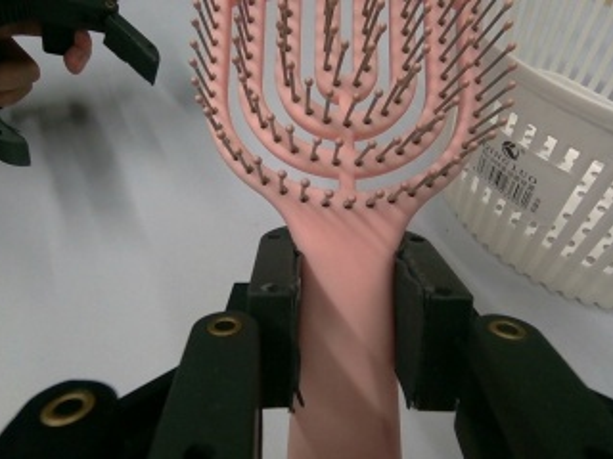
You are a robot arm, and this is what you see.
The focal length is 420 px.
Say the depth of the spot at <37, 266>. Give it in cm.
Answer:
~23.8 cm.
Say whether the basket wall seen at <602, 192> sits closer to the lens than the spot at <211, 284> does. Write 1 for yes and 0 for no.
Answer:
1
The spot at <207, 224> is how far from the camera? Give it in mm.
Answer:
~243 mm.
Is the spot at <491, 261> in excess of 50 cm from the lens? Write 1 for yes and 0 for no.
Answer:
0
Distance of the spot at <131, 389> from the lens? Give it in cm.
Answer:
~18.9 cm.
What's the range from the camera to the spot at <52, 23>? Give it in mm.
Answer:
~247 mm.
